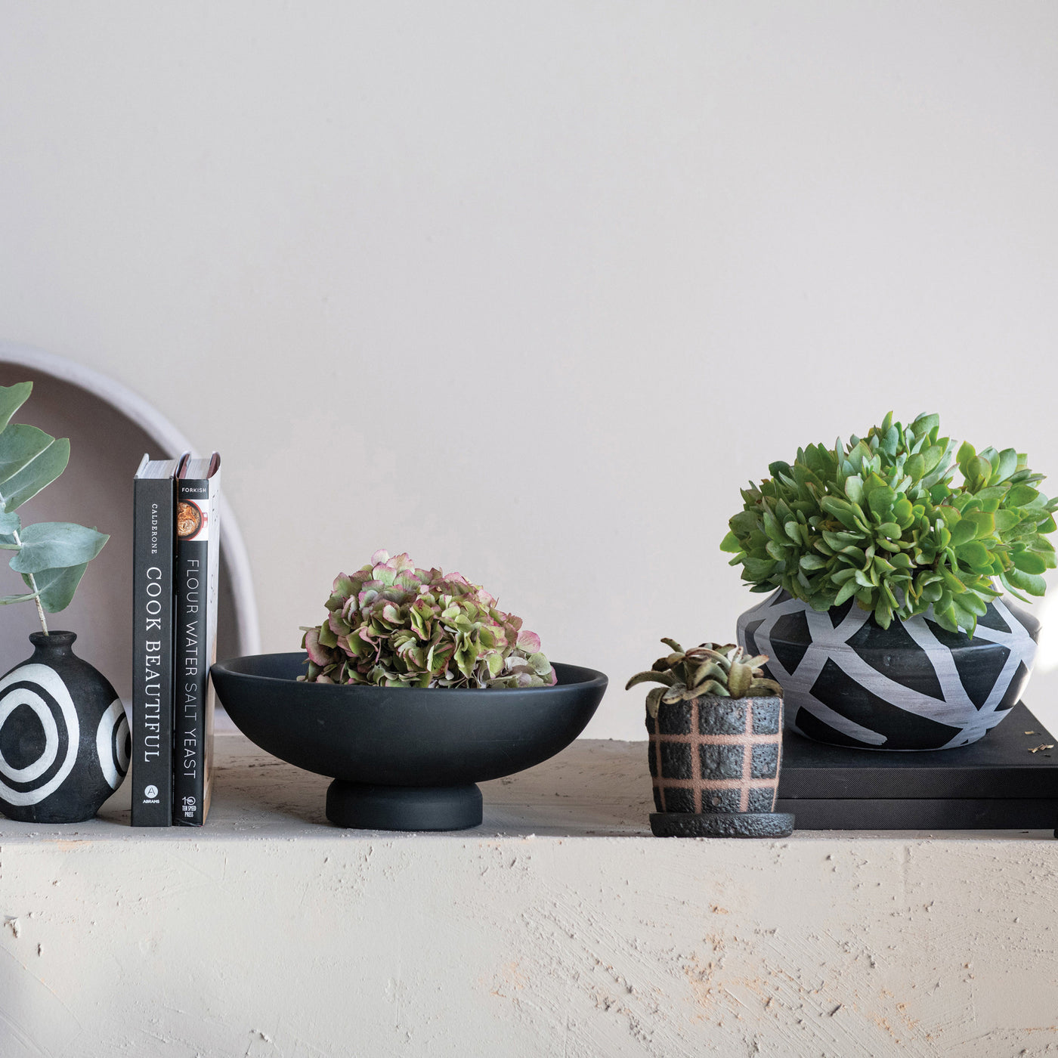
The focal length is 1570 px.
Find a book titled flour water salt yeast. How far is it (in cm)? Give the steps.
Pixel: (172, 639)
Opposite edges: (169, 823), (179, 458)
Size in the image = √((179 − 169)² + (823 − 458)²) = 365 px
Physical size ≈ 27.6 cm
Depth = focal length × physical size ÷ size in the image = 1570 × 27.6 ÷ 365 = 118.7 cm
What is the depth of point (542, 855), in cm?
111.7
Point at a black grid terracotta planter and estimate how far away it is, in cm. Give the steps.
Pixel: (717, 768)
Opposite edges: (711, 695), (722, 836)
Size in the image = √((722 − 711)² + (836 − 695)²) = 141 px
Physical size ≈ 10.1 cm
Depth = focal length × physical size ÷ size in the image = 1570 × 10.1 ÷ 141 = 112.5 cm
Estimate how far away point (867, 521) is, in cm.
117.3
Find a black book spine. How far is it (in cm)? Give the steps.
Pixel: (153, 648)
Opposite edges: (150, 823), (153, 481)
Size in the image = √((153 − 150)² + (823 − 481)²) = 342 px
Physical size ≈ 25.9 cm
Depth = focal length × physical size ÷ size in the image = 1570 × 25.9 ÷ 342 = 118.9 cm
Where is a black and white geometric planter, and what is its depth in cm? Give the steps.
Pixel: (892, 673)
Opposite edges: (740, 641), (1025, 682)
Size in the image = √((1025 − 740)² + (682 − 641)²) = 288 px
Physical size ≈ 21.9 cm
Depth = focal length × physical size ÷ size in the image = 1570 × 21.9 ÷ 288 = 119.4 cm
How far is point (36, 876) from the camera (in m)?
1.12
